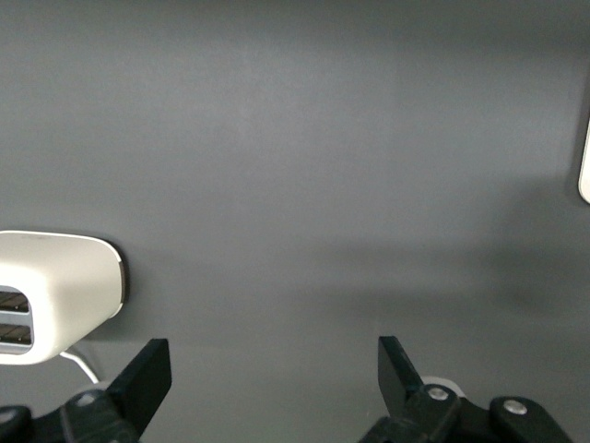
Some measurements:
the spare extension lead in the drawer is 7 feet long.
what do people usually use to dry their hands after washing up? a towel
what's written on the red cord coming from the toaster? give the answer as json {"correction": "the cord is white, not red, and no writing can be seen on it"}
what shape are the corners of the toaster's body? smooth and rounded
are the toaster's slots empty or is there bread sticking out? the slots look empty, with no bread sticking out.
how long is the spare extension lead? the spare extension lead is 7 feet long.
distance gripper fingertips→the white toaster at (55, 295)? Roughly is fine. Around 0.39 metres
